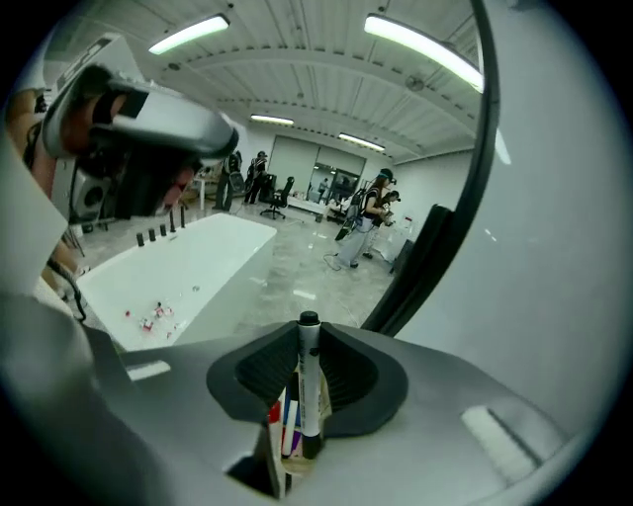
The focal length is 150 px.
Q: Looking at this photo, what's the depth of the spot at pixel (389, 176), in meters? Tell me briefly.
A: The depth of the spot at pixel (389, 176) is 1.81 meters.
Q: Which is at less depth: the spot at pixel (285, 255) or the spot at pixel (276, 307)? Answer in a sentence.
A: Checking the spot at pixel (285, 255) against the spot at pixel (276, 307), the one with less depth is the spot at pixel (276, 307).
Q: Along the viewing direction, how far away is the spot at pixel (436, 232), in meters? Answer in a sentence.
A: The spot at pixel (436, 232) has a depth from the camera of 0.11 meters.
